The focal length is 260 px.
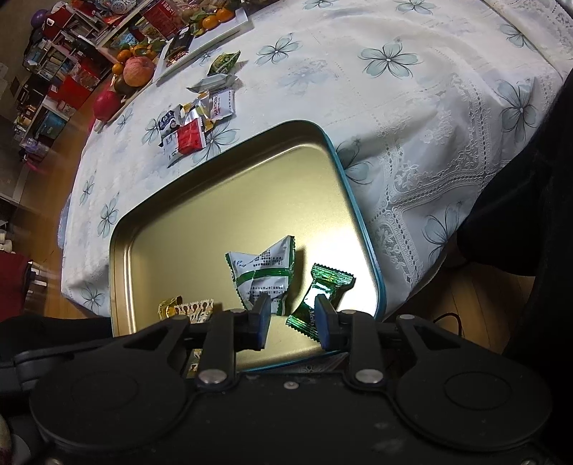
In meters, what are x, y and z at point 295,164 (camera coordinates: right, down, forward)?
(0.003, -0.071, 0.265)

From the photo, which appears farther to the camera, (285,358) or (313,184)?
(313,184)

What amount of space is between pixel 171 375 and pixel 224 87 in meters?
0.399

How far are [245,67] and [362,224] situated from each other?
340mm

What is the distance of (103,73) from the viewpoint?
1.868 m

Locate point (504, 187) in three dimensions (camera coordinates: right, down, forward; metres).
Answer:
(0.174, -0.039, 0.168)

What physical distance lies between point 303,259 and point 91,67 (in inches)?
121.22

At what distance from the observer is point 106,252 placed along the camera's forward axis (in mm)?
370

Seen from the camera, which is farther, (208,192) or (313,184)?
(208,192)

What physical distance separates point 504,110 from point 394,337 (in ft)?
0.881

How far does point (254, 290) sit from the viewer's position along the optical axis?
20.8 centimetres

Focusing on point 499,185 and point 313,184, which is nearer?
point 499,185

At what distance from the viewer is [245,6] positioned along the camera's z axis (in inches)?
18.42

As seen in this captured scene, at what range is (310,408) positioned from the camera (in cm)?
4.7

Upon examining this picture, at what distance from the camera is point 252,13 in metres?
0.448

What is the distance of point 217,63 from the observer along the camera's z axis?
0.358 metres

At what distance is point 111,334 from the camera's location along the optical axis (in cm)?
32.3

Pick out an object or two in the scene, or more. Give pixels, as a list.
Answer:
- lace-edged flowered cloth [423,186]
